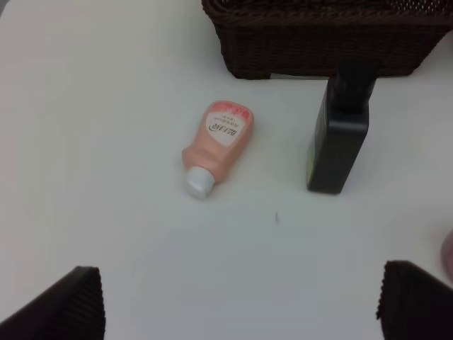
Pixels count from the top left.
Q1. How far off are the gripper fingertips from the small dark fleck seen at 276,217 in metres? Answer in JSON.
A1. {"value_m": 0.297}

